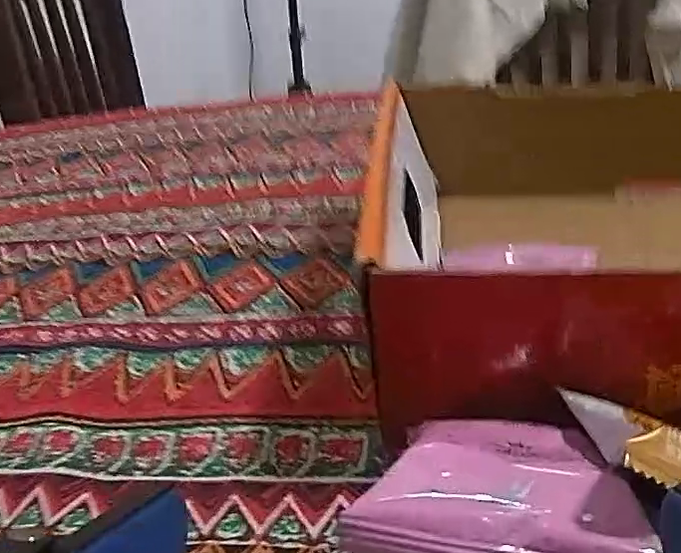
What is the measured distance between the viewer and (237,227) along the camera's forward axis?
0.426 metres

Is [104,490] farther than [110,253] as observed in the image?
No

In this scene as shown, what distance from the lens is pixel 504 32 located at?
110.9cm

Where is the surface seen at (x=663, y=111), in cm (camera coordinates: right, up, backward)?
(18.7, 9.9, -40.1)

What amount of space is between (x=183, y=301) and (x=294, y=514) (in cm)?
15.7

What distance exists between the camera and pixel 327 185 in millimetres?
475

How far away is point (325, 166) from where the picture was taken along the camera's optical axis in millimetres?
506

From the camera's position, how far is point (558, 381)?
23.0 centimetres

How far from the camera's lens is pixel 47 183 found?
538mm

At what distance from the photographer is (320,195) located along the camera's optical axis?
0.462 meters

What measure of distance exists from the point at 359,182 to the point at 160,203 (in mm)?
130

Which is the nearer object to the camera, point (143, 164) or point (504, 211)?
point (504, 211)

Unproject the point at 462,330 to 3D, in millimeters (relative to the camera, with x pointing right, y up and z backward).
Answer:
(37, -16, -224)

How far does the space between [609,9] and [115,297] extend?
3.391ft

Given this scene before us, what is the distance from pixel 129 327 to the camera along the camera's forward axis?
341 millimetres

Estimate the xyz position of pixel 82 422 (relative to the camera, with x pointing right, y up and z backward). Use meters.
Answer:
(-0.103, -0.057, -0.280)

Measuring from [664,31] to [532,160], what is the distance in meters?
0.843

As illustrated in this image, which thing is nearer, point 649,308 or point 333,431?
point 649,308

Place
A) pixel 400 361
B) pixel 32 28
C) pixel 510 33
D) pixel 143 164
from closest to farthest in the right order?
pixel 400 361
pixel 143 164
pixel 32 28
pixel 510 33

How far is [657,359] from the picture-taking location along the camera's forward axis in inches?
8.77

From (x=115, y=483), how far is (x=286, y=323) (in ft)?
0.371

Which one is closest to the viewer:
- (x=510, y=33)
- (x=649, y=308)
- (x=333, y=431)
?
(x=649, y=308)

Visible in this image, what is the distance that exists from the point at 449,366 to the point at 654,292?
6.8cm
